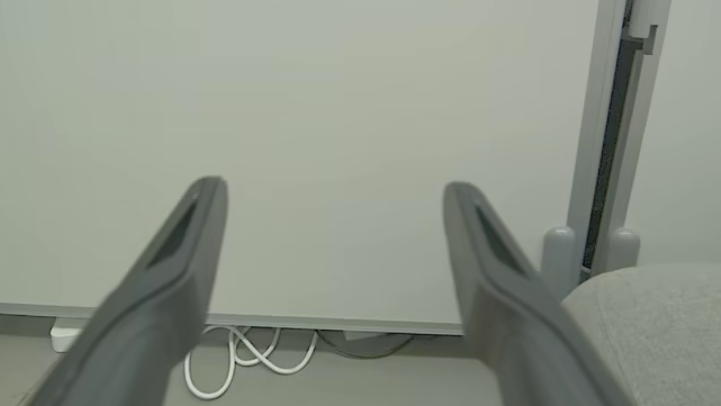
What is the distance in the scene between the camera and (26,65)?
0.674m

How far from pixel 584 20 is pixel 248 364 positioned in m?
0.659

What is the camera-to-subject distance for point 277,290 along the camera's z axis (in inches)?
31.71

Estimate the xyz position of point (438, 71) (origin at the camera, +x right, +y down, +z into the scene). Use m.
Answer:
(0.091, -0.156, 0.649)

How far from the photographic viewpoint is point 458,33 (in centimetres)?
62.8

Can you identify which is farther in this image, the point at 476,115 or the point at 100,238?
the point at 100,238

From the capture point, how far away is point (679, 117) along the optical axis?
2.146ft

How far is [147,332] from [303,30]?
1.984 feet

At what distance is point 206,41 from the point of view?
64.7 centimetres

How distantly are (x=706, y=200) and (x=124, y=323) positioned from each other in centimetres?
78.1

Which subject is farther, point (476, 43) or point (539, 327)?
point (476, 43)

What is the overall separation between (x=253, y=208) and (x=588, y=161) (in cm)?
43.5

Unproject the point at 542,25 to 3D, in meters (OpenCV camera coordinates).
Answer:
(0.205, -0.201, 0.618)

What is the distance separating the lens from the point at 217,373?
82.8cm

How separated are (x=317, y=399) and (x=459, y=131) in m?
0.421

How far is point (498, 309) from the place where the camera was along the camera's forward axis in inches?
3.30

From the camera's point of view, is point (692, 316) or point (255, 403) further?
point (255, 403)

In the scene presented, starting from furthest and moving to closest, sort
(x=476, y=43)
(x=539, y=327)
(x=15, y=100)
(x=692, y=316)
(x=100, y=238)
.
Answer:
(x=100, y=238), (x=15, y=100), (x=476, y=43), (x=692, y=316), (x=539, y=327)

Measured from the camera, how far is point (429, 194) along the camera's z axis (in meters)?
0.719

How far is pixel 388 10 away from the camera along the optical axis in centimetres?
62.0

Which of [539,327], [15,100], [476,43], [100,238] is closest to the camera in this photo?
[539,327]

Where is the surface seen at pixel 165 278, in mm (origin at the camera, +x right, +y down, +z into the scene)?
(-28, 11, 80)

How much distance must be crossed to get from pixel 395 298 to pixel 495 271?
0.722 m
